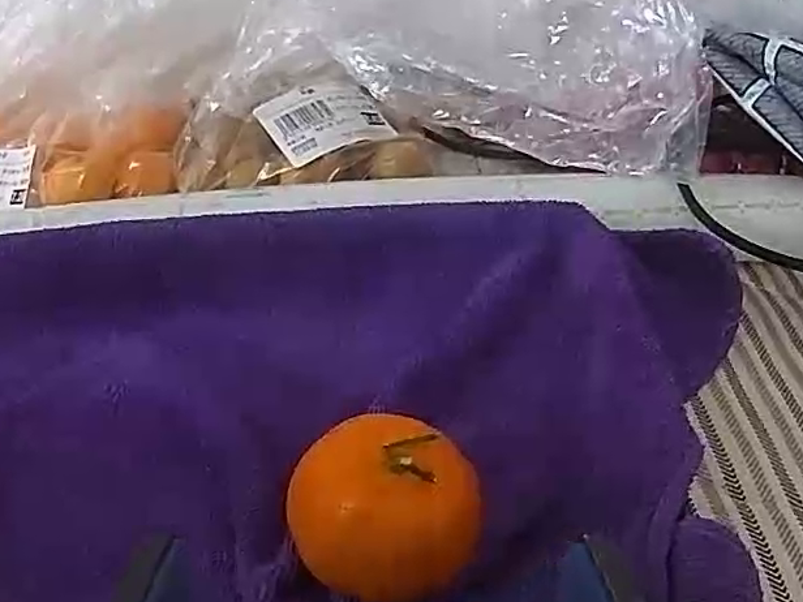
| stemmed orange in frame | yes |
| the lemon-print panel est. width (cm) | can't see any lemon-print panel |
